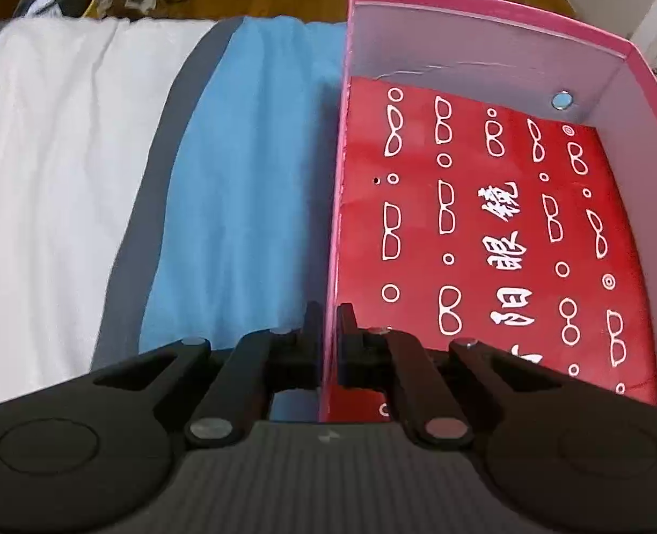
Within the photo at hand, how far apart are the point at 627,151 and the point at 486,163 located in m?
0.110

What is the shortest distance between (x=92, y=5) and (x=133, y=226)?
70.9cm

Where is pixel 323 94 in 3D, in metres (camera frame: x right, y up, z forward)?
(-0.003, 0.129, 0.285)

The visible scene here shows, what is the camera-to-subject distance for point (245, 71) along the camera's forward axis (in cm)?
29.4

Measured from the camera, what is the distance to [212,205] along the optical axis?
24.5 centimetres

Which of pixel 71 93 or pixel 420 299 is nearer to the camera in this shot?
pixel 420 299

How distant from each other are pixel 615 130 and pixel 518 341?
17.4 cm

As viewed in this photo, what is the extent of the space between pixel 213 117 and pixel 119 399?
24.9 cm

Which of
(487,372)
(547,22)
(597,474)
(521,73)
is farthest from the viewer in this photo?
(521,73)

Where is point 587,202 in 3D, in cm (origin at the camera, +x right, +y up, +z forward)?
(17.6, 4.0, 23.1)

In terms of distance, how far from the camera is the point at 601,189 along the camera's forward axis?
23.5 cm

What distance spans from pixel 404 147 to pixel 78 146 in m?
0.239

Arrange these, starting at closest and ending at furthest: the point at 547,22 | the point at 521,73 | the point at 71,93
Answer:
the point at 547,22, the point at 521,73, the point at 71,93

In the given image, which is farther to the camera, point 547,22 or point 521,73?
point 521,73

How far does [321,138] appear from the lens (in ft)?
0.881

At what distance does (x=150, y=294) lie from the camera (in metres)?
0.221

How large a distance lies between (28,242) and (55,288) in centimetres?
4.6

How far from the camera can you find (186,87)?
0.282 m

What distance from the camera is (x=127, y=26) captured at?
324 millimetres

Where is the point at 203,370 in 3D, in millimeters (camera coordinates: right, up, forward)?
(-29, -25, 90)

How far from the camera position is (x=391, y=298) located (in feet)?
0.675

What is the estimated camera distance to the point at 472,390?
78mm
